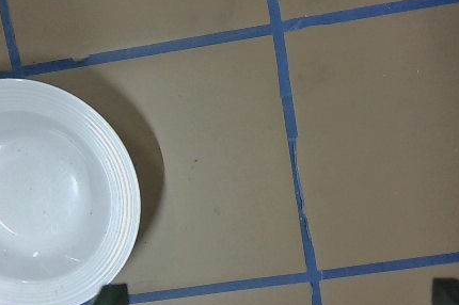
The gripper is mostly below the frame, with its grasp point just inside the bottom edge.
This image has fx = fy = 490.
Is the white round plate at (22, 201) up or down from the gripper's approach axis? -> down
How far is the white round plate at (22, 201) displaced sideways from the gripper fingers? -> left: 22.3 centimetres
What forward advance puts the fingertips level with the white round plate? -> ~31.4 centimetres
